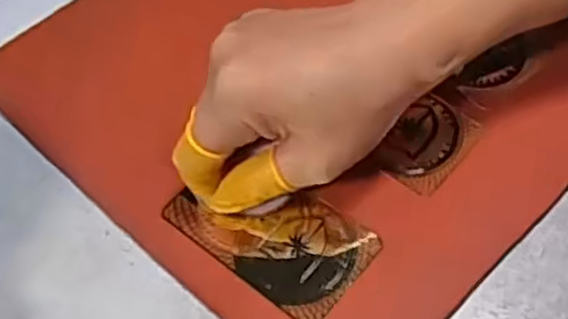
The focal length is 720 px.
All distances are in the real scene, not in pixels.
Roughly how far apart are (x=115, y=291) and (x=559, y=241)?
0.19 metres

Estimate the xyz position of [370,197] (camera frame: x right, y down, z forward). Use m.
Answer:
(0.037, 0.016, 0.306)

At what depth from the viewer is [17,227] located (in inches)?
12.91

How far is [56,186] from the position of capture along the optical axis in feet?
1.11

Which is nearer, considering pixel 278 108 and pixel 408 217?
pixel 278 108

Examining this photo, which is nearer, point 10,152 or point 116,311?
point 116,311

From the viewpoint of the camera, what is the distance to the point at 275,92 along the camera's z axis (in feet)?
0.86

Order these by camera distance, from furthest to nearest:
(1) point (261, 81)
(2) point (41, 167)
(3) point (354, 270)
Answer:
(2) point (41, 167)
(3) point (354, 270)
(1) point (261, 81)

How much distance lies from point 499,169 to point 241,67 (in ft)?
0.42

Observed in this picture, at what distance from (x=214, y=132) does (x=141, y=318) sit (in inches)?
3.32

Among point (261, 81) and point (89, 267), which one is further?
point (89, 267)

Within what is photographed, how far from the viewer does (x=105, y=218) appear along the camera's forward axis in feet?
1.06

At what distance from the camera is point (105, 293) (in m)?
0.30

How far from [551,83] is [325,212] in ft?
0.41

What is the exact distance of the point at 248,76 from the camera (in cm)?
26.0

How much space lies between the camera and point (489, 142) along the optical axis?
0.32m

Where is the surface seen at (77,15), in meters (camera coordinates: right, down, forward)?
(-0.110, -0.077, 0.395)

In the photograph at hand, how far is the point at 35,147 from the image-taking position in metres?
0.35

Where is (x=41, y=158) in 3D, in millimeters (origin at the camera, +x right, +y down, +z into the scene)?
(-114, -1, 348)

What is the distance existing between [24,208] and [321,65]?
0.514 feet

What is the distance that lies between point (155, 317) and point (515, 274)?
147mm

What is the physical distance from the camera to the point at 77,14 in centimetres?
39.6

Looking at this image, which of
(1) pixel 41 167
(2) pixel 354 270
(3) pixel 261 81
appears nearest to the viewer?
(3) pixel 261 81
